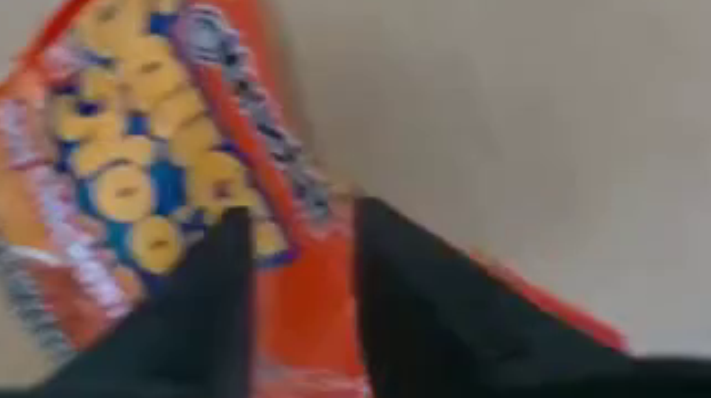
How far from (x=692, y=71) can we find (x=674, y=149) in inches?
0.78

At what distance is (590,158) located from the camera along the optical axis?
0.198 m

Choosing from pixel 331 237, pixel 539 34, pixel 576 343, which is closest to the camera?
pixel 576 343

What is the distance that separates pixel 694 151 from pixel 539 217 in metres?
0.040

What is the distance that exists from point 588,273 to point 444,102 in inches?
2.22

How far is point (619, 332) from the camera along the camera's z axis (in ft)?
0.665

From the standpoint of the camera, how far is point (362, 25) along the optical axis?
19.6cm

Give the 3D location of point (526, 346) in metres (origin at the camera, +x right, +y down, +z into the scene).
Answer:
(0.014, 0.013, 0.069)

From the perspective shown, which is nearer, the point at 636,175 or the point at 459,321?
the point at 459,321

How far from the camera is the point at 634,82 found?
0.196m

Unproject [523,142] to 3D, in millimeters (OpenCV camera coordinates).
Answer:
(43, -15, 198)

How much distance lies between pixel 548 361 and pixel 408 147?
13.6 cm

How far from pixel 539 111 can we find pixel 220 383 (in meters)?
0.152

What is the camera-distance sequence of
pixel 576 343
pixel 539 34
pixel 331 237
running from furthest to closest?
1. pixel 539 34
2. pixel 331 237
3. pixel 576 343

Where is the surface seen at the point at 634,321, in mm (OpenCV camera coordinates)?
(69, 30, 202)

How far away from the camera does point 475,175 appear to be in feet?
0.655

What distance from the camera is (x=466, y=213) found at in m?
0.200

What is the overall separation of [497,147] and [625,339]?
0.058 metres

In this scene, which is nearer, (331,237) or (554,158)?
(331,237)

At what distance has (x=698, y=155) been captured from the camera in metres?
0.198

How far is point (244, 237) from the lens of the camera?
0.092m

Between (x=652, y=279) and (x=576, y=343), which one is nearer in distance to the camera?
(x=576, y=343)

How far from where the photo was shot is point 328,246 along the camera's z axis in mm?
143
